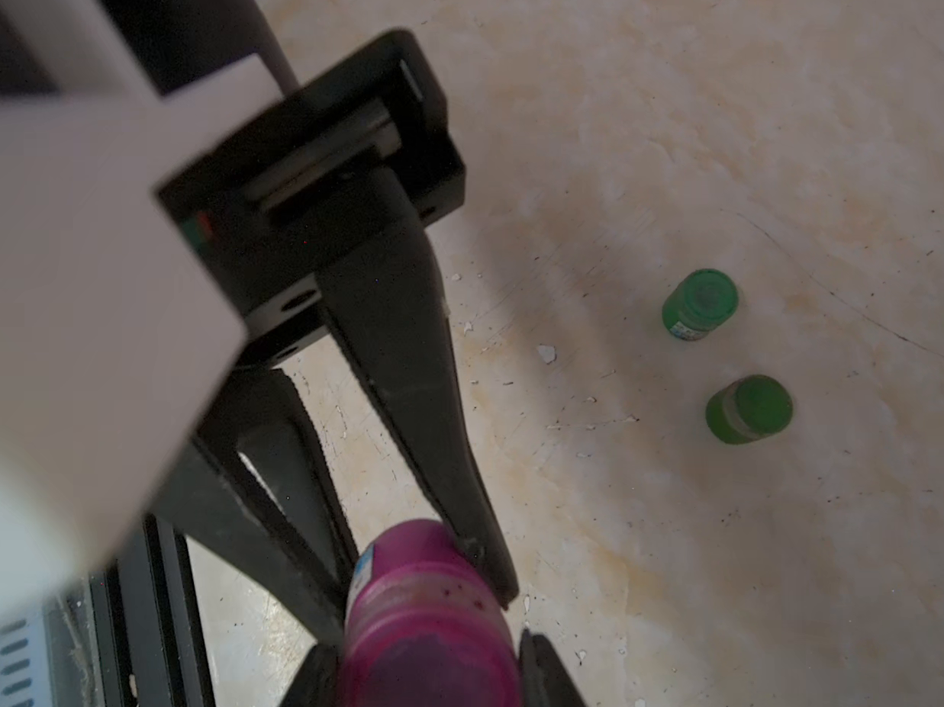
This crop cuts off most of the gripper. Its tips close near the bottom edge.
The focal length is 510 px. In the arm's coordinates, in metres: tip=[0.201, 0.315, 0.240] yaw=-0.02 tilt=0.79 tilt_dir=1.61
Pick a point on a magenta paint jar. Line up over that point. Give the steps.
Magenta paint jar: at (432, 675)
Where the gripper would land: (424, 670)
Offset right in the image: about 0.002 m
Offset up in the image: about 0.001 m
Image right, in the arm's axes = (cos(yaw), sin(yaw)) = (cos(-0.02), sin(-0.02)) = (1.000, -0.020)
Image up, in the arm's axes = (-sin(yaw), cos(yaw)) = (0.020, 1.000)
Move = offset right * image right + offset up * image up = 0.002 * (1.000, -0.020) + 0.001 * (0.020, 1.000) = (0.002, 0.001) m
Goal = tip + move = (0.201, 0.315) + (0.002, 0.001) = (0.203, 0.316) m
Distance to move = sqrt(0.002^2 + 0.001^2) = 0.002 m
Lined up before the move (within 0.02 m)? 0.002 < 0.02, so yes
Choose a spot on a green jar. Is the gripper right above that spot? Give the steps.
Green jar: at (752, 408)
Where the gripper would land: (424, 670)
Offset right in the image: about 0.174 m
Offset up in the image: about 0.095 m
Image right, in the arm's axes = (cos(yaw), sin(yaw)) = (cos(-0.02), sin(-0.02)) = (1.000, -0.020)
Image up, in the arm's axes = (-sin(yaw), cos(yaw)) = (0.020, 1.000)
Move = offset right * image right + offset up * image up = 0.174 * (1.000, -0.020) + 0.095 * (0.020, 1.000) = (0.176, 0.092) m
Goal = tip + move = (0.201, 0.315) + (0.176, 0.092) = (0.377, 0.407) m
Distance to move = sqrt(0.176^2 + 0.092^2) = 0.199 m
Lined up (within 0.02 m)? 0.199 >= 0.02, so no
